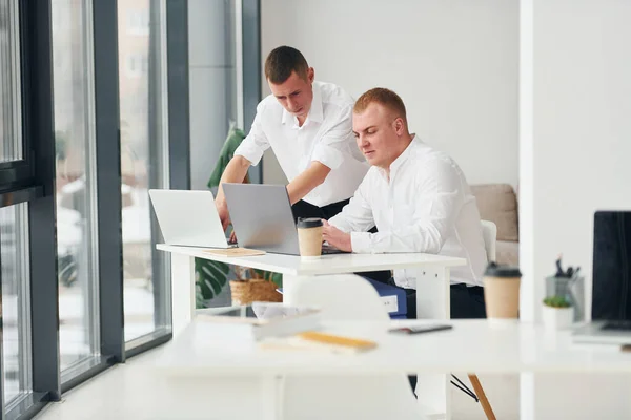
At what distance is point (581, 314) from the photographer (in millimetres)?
2277

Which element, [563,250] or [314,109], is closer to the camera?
[563,250]

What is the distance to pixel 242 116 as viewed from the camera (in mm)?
7004

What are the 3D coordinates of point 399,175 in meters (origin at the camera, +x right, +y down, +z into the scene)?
(0.34, -0.14, 3.92)

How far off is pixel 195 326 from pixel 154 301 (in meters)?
3.58

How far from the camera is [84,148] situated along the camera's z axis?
16.2 feet

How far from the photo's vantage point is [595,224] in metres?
2.23

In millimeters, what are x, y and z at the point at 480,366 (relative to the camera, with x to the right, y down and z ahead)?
(333, 318, 1924)

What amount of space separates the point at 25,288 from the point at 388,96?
6.02 ft

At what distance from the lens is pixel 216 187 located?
6195 millimetres

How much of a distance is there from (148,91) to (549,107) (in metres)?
3.41

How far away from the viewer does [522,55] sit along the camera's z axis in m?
2.84

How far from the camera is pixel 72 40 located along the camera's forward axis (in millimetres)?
4805

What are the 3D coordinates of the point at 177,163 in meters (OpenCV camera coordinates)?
(-0.85, -0.29, 5.88)

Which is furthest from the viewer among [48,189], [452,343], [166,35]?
[166,35]

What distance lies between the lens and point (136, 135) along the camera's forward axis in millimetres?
5551

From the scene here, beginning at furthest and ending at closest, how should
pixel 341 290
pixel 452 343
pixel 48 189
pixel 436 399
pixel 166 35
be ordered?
pixel 166 35
pixel 48 189
pixel 436 399
pixel 341 290
pixel 452 343

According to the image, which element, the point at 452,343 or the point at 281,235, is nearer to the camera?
the point at 452,343

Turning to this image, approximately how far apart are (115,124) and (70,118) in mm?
271

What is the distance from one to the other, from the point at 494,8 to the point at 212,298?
3.17 meters

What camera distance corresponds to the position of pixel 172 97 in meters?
5.86

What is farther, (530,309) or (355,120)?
(355,120)

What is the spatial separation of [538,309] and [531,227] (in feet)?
0.80
